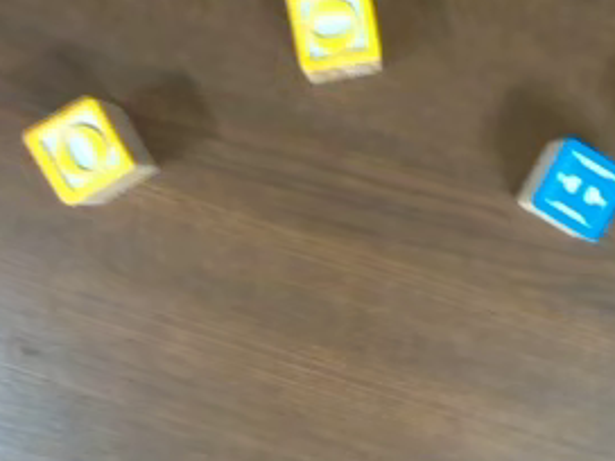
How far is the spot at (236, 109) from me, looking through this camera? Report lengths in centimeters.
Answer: 31 centimeters.
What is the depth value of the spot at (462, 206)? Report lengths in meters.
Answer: 0.31 meters.
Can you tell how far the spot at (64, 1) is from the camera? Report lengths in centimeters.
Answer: 32 centimeters.
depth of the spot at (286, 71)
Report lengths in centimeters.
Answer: 31 centimeters.
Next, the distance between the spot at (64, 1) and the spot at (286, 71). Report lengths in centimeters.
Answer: 9 centimeters.
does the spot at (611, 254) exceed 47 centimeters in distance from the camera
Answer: Nope.
